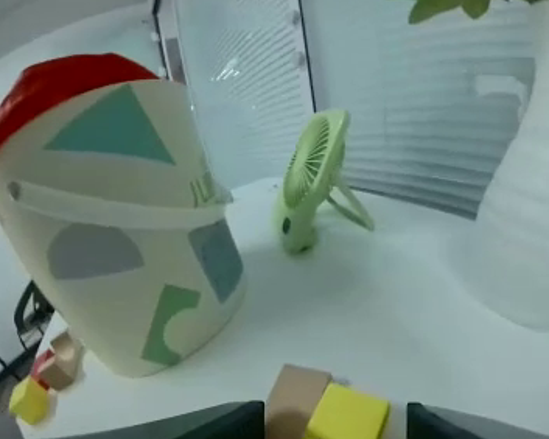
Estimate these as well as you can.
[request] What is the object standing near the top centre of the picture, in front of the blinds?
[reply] It is a small light green fan propped up on a stand.
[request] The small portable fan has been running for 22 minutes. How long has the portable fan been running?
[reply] The portable fan has been running for 22 minutes.
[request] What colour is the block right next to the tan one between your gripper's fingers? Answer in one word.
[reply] Yellow
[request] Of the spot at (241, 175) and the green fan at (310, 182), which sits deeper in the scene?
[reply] the spot at (241, 175)
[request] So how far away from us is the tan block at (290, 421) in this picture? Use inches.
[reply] 3.5 inches
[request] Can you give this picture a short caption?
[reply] Patterned bucket and toy blocks on a white table
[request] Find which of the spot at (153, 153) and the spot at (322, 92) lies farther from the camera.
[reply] the spot at (322, 92)
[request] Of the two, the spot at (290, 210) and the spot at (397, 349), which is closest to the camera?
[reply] the spot at (397, 349)
